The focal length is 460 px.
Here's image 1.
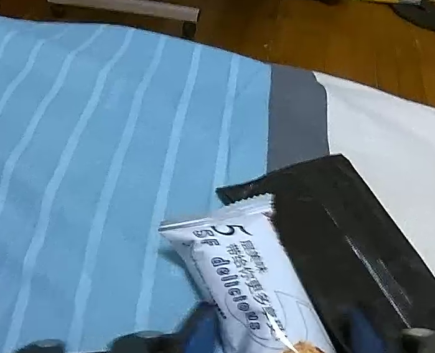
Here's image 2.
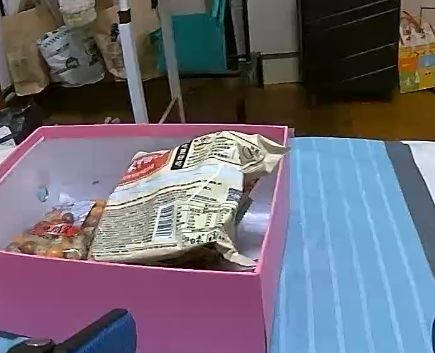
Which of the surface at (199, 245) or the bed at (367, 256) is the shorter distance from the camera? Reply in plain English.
the surface at (199, 245)
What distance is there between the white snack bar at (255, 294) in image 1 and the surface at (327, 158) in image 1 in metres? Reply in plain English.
Somewhere around 0.088 m.
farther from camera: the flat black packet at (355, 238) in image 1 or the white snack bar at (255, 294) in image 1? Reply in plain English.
The flat black packet is further.
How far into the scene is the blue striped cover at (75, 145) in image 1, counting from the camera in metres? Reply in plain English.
Depth: 0.216 m.
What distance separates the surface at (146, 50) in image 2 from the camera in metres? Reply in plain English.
It's 1.567 m away.
